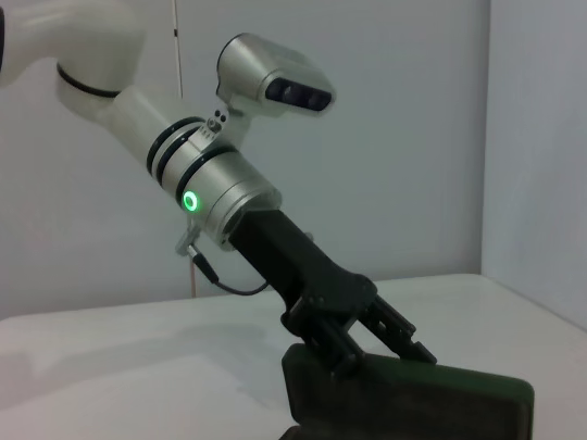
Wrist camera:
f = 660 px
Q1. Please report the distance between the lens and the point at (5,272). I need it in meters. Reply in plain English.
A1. Looks like 0.765 m.

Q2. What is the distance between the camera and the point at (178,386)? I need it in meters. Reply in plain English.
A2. 0.588 m from the camera.

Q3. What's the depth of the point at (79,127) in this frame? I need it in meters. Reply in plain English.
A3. The camera is 0.744 m from the point at (79,127).

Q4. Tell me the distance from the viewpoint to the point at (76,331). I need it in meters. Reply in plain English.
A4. 0.720 m.

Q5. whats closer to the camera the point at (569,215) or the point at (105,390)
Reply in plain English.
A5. The point at (105,390) is closest.

